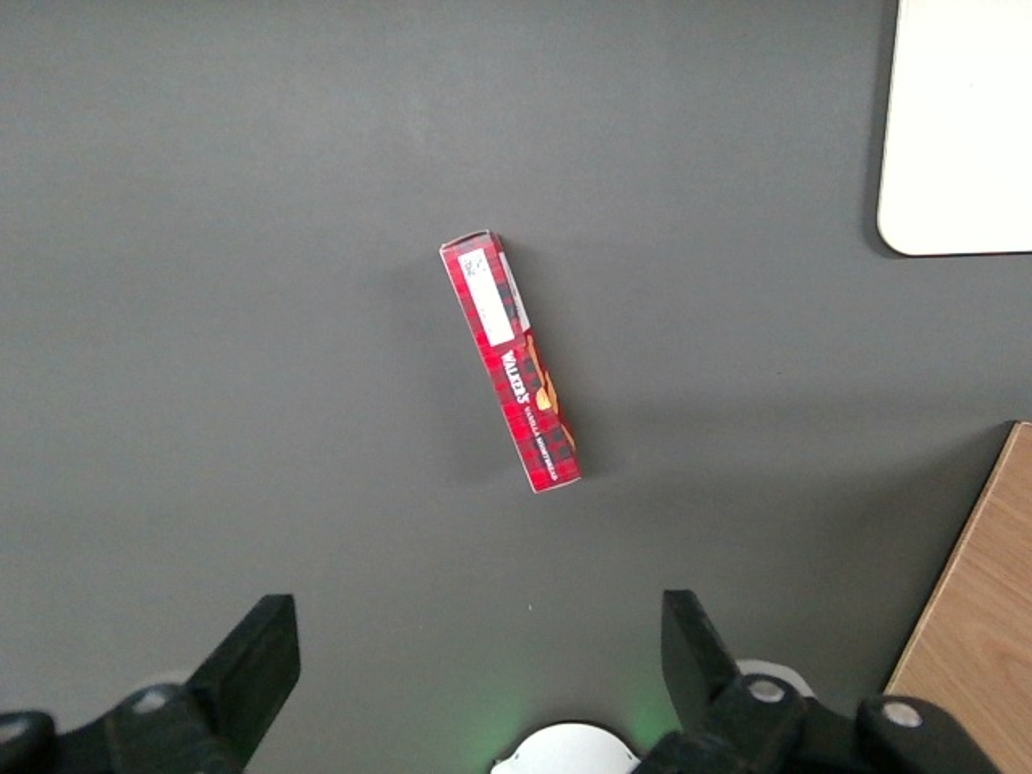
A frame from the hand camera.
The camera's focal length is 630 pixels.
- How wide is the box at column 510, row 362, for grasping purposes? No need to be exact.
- Looks like 4 centimeters.
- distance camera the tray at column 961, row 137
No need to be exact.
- Depth: 52 centimeters.
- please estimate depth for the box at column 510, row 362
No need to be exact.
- Around 49 centimeters.
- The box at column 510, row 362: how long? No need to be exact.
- Around 21 centimeters long.
